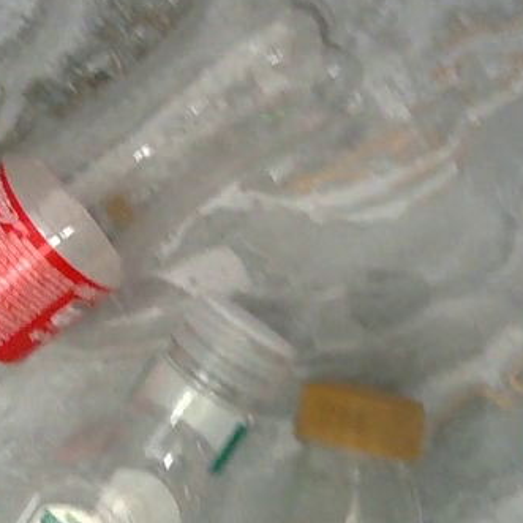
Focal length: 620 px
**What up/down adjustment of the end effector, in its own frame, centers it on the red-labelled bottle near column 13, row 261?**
3.5cm down

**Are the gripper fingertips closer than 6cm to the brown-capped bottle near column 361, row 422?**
no

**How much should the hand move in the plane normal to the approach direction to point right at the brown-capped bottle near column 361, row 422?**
3.8cm right and 7.6cm down

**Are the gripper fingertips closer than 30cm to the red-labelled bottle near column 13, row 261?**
yes

